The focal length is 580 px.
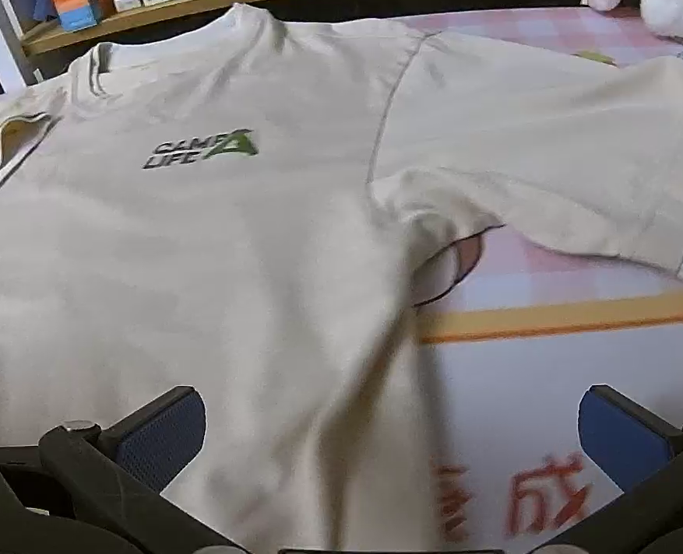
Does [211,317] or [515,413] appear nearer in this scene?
[515,413]

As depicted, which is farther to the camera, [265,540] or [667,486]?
[265,540]

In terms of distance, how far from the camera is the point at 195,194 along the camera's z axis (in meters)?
0.304

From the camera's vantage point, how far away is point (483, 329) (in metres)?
0.207

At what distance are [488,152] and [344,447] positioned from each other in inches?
6.71

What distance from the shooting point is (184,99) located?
0.398 metres

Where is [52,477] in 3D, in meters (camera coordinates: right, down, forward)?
(-0.045, 0.031, 0.078)

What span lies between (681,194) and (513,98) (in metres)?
0.121

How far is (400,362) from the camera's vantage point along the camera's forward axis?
19.3 centimetres

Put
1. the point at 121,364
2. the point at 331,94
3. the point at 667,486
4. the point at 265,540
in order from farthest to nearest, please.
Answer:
the point at 331,94, the point at 121,364, the point at 265,540, the point at 667,486

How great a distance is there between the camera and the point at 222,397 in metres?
0.205

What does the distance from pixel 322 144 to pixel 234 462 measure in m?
0.187

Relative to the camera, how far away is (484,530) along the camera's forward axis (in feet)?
0.511

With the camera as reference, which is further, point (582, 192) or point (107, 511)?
point (582, 192)

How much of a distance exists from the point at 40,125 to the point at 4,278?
7.45 inches

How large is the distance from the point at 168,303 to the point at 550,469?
0.169 m

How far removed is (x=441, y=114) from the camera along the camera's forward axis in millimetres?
312

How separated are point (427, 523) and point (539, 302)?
3.83 inches

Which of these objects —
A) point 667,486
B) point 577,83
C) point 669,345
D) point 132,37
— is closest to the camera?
point 667,486

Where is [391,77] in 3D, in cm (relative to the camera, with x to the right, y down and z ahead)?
(3.0, -12.6, 35.0)

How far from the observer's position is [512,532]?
153mm

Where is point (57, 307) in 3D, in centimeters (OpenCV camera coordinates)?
(-14.1, 1.6, 26.4)

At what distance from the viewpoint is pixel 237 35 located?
441mm
